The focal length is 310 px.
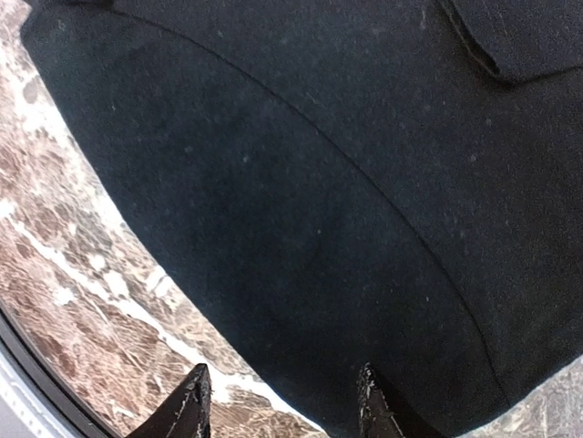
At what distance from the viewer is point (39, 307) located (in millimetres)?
135

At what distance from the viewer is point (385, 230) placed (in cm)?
9.8

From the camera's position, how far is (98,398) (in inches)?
5.48

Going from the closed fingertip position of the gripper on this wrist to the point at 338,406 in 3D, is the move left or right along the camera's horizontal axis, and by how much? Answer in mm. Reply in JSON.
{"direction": "right", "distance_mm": 22}

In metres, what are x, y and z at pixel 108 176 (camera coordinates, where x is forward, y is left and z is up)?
(0.112, 0.070, 0.017)

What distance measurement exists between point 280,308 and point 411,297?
0.047 m

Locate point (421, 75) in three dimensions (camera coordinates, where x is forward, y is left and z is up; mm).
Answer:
(88, -45, 47)

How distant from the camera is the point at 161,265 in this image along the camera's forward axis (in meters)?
0.114

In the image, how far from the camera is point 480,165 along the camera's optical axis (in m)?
0.090

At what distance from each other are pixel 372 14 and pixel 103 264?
14.4 cm

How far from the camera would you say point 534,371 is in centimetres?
9.4

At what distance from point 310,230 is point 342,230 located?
0.035 ft

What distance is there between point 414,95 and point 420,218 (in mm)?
40

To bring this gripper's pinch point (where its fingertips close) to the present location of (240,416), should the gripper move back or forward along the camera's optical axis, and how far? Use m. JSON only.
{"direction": "forward", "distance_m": 0.029}

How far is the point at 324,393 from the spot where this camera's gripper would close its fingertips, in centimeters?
3.1

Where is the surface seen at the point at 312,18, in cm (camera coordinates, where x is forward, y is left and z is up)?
(9.0, -1.0, 6.7)

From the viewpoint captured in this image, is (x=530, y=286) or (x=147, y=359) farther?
(x=147, y=359)

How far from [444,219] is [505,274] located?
34 mm

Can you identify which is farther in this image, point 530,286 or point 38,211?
point 38,211

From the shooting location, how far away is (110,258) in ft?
0.390

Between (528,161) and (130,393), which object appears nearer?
(528,161)

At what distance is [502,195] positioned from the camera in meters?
0.090

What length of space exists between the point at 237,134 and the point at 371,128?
4.4 centimetres

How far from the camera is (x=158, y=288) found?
0.384 feet

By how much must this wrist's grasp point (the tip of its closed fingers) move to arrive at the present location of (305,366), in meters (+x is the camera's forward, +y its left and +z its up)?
(0.017, -0.008, -0.004)
